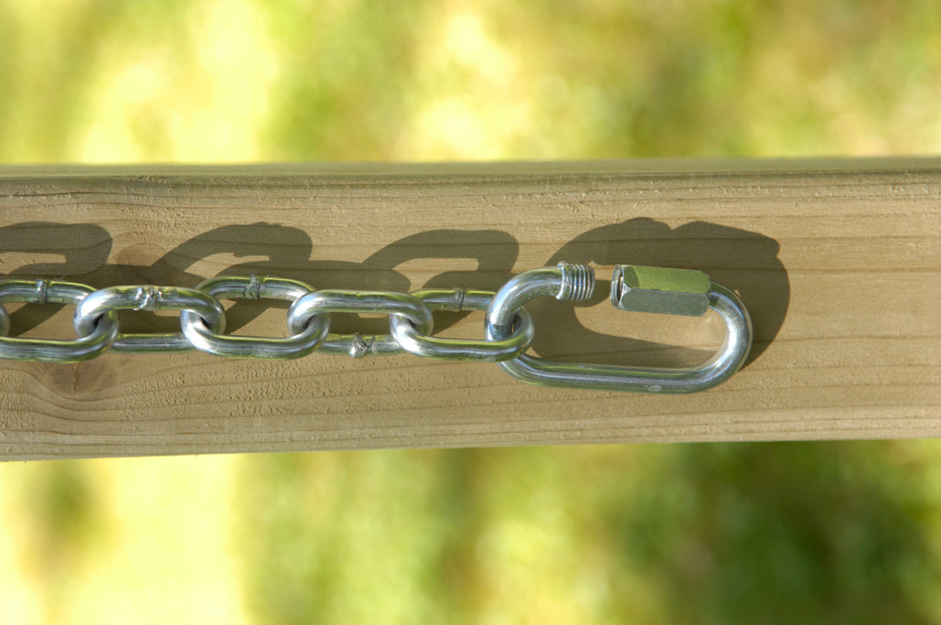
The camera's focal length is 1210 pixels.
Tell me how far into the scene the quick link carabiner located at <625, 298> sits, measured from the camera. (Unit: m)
Approx. 0.260 metres.

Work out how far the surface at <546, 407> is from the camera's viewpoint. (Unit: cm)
Approx. 28.2 centimetres.

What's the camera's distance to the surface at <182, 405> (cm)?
Approx. 27.6 centimetres.

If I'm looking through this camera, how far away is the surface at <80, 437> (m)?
Approx. 0.276 metres.

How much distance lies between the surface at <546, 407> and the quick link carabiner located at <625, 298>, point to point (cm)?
Approx. 3.7 centimetres.

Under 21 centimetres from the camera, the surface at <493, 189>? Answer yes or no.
No.

